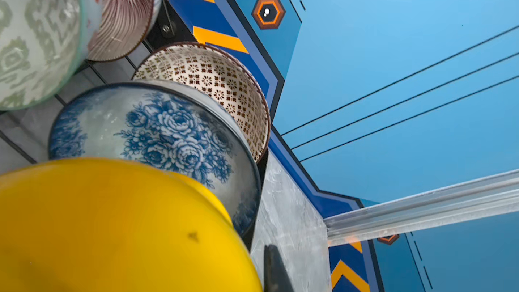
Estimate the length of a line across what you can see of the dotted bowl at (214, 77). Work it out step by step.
Actual size ≈ 9.3 cm
Edge pixels: (158, 50), (269, 126)
Size in the image = sqrt((269 - 158)^2 + (126 - 50)^2) = 135 px
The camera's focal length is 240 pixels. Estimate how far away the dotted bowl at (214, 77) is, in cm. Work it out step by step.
Distance = focal length * actual size / size in the image = 240 * 9.3 / 135 = 16.5 cm
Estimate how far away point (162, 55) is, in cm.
17.1
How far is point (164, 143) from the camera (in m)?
0.175
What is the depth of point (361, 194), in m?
0.513
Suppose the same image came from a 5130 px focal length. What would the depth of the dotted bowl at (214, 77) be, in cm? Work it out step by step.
Distance = focal length * actual size / size in the image = 5130 * 9.3 / 135 = 353.4 cm
